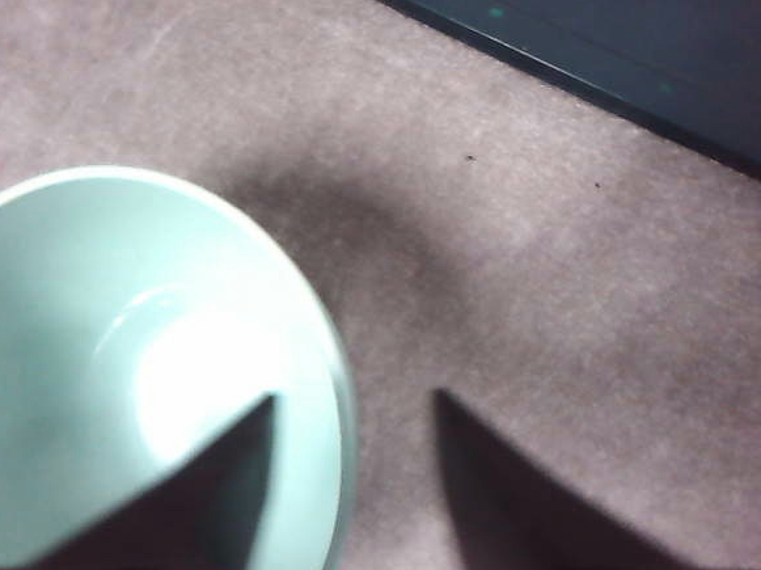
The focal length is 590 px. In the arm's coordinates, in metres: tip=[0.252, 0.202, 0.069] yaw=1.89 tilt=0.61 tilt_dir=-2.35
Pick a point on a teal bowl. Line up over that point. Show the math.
Teal bowl: pixel (113, 312)
Spot straight below the gripper: (357, 409)
Error right in the picture ≈ -0.081 m
Error up in the picture ≈ 0.024 m
Picture right, in the arm's axes = (cos(yaw), sin(yaw)) = (cos(1.89), sin(1.89)) = (-0.314, 0.949)
Picture up, in the arm's axes = (-sin(yaw), cos(yaw)) = (-0.949, -0.314)
Move = error right × picture right + error up × picture up = -0.081 × (-0.314, 0.949) + 0.024 × (-0.949, -0.314) = (0.003, -0.084) m
Goal = tip + move = (0.252, 0.202) + (0.003, -0.084) = (0.255, 0.118) m
Length of the move = √(0.003² + (-0.084)²) = 0.084 m
Lined up before the move (within 0.02 m)? 0.084 ≥ 0.02, so no
